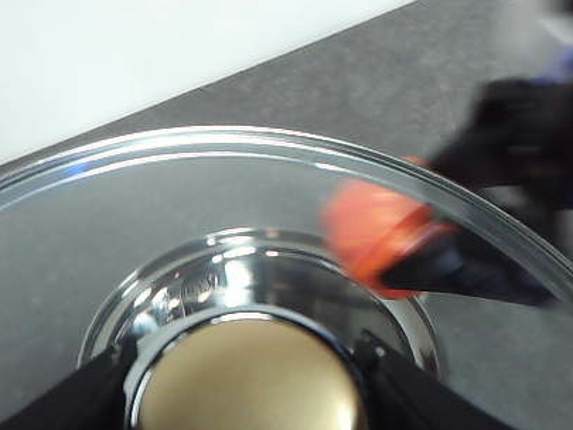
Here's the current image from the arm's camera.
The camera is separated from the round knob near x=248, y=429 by 100 mm.
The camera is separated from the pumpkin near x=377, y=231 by 208 mm.
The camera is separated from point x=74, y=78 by 779 mm.
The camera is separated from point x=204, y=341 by 108 mm.
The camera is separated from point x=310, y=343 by 109 mm.
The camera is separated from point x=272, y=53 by 967 mm.
